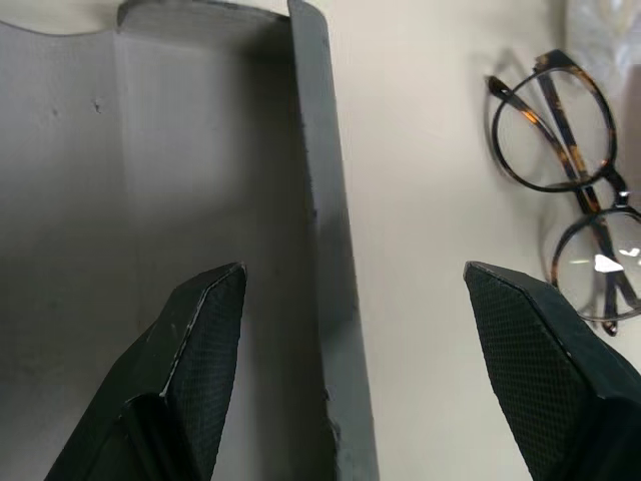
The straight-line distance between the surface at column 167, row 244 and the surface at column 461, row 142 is 13 centimeters.
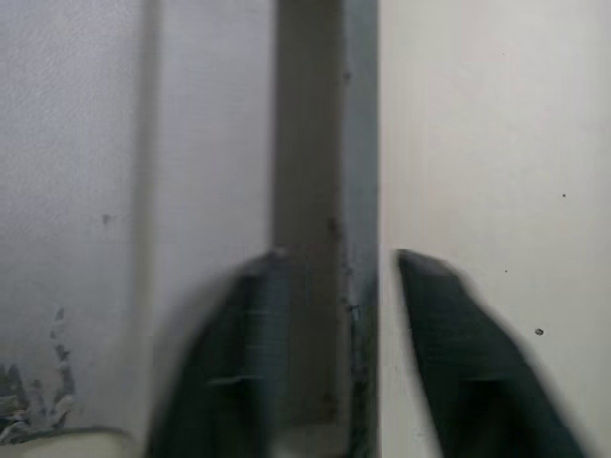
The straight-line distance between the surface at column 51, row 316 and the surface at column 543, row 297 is 16 centimeters.
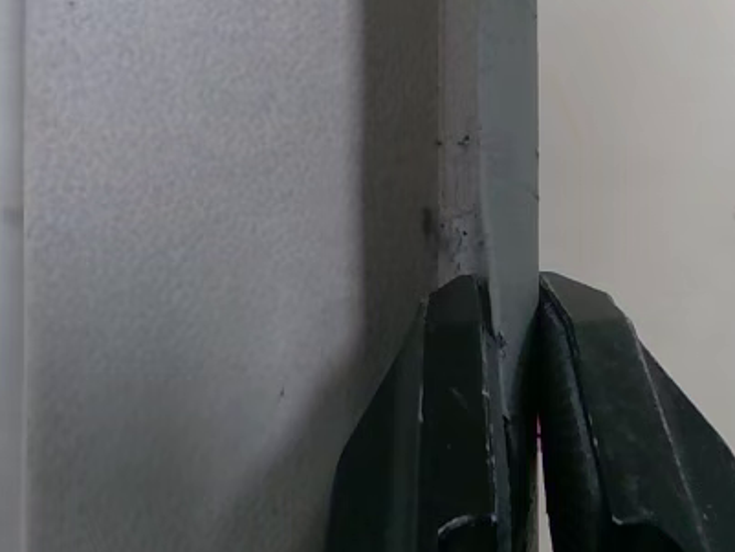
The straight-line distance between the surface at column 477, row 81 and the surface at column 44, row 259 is 6 centimeters.
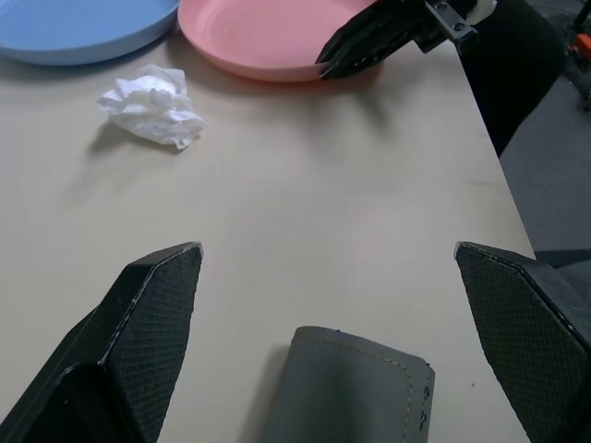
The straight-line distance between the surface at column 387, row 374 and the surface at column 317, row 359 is 3 centimeters.
